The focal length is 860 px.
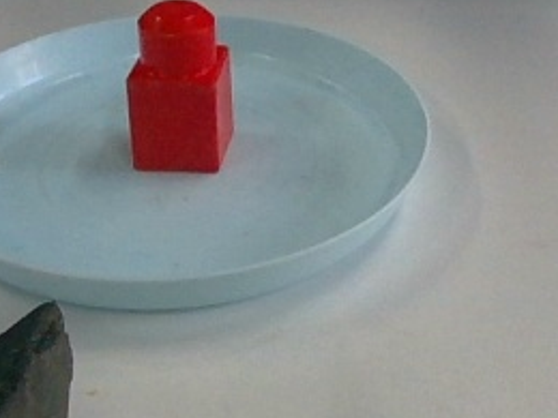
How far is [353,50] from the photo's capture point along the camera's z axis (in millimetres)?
370

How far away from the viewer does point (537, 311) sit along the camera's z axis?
0.278 m

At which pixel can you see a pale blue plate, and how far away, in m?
(37,211), 0.309 m

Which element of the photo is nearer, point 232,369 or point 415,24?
point 232,369

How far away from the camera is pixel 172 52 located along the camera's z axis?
30.3cm

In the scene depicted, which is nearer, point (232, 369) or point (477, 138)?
point (232, 369)

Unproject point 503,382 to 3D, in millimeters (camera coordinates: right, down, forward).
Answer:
(67, 52, 256)

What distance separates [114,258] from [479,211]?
13.4 cm

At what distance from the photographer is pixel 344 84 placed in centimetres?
36.8

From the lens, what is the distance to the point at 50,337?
0.313ft

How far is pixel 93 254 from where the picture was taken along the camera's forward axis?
0.291 m

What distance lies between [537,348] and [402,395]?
0.048 m

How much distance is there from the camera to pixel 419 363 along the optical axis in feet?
0.861

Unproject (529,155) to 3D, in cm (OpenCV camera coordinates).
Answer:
(10.5, -2.3, 35.2)

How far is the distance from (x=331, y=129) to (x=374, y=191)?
0.150 feet

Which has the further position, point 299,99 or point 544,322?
point 299,99

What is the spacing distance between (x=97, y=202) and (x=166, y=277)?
0.207ft

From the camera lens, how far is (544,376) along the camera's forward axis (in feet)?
0.843
